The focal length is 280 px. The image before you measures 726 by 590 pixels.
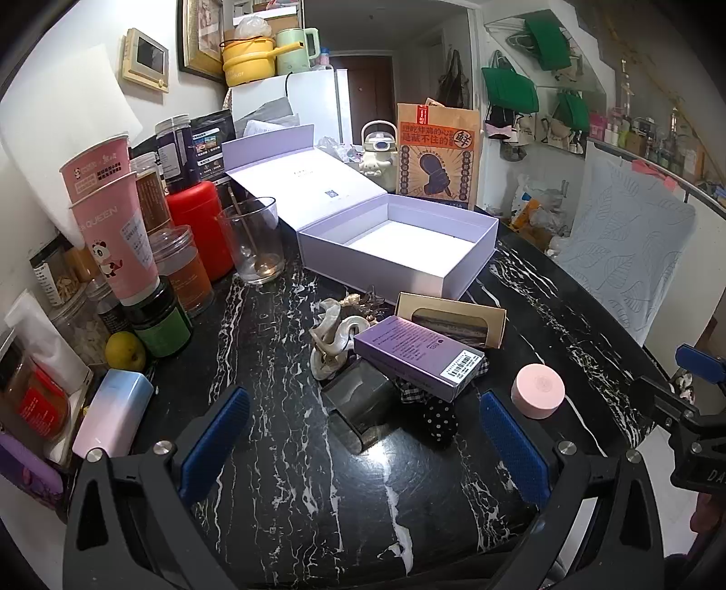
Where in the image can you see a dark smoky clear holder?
(363, 403)

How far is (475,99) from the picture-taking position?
149.6 centimetres

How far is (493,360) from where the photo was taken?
0.821ft

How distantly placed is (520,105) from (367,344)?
2159mm

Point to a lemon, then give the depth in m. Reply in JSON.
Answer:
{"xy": [124, 349], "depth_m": 0.228}

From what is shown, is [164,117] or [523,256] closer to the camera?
[523,256]

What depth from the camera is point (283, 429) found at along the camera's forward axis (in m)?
0.21

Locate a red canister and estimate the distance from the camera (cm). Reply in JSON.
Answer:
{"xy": [202, 226], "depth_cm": 34.4}

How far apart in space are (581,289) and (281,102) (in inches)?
31.57

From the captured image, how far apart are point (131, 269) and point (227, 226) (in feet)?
0.46

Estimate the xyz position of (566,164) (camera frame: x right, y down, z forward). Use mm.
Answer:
(1654, -1151, 1573)

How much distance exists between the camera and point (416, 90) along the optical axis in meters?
2.52

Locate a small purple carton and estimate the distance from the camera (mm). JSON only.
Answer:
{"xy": [421, 358], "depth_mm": 186}

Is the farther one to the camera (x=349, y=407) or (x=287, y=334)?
(x=287, y=334)

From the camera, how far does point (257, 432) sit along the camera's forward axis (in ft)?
0.68

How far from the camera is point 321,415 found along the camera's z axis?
0.721ft

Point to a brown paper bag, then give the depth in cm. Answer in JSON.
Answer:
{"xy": [435, 159], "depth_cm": 44.7}

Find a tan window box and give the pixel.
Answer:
[453,320]

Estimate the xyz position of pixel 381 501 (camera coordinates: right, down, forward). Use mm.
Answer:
(13, 135, 159)

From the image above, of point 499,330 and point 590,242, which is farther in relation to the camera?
point 590,242

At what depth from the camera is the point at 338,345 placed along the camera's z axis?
9.13 inches

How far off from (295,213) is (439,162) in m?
0.28

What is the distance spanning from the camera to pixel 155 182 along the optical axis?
254 mm
